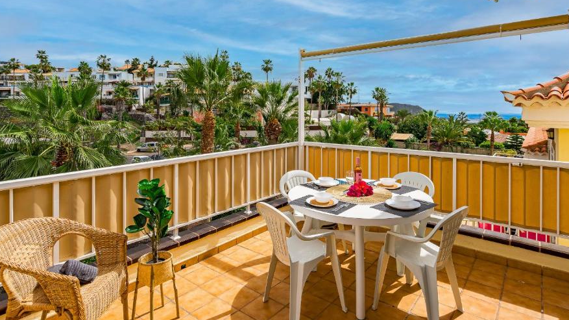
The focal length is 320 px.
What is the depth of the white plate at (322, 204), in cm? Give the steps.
Edges: (306, 201), (337, 203)
Real span ≈ 24.1 cm
Apparent span = √((337 − 306)² + (203 − 201)²) = 31 px
Distance = focal length × real span / apparent span = 320 × 24.1 / 31 = 248.8 cm
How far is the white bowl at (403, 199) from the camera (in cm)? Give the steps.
Edges: (390, 198), (413, 199)
Real span ≈ 17.2 cm
Apparent span = √((413 − 390)² + (199 − 198)²) = 23 px
Distance = focal length × real span / apparent span = 320 × 17.2 / 23 = 239.3 cm
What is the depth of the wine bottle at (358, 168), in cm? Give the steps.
Edges: (357, 156), (358, 182)
Real span ≈ 23.1 cm
Apparent span = √((358 − 357)² + (182 − 156)²) = 26 px
Distance = focal length × real span / apparent span = 320 × 23.1 / 26 = 284.3 cm
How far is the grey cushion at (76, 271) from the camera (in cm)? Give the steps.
Edges: (53, 265), (93, 281)
Real span ≈ 26.0 cm
Apparent span = √((93 − 53)² + (281 − 265)²) = 43 px
Distance = focal length × real span / apparent span = 320 × 26.0 / 43 = 193.5 cm
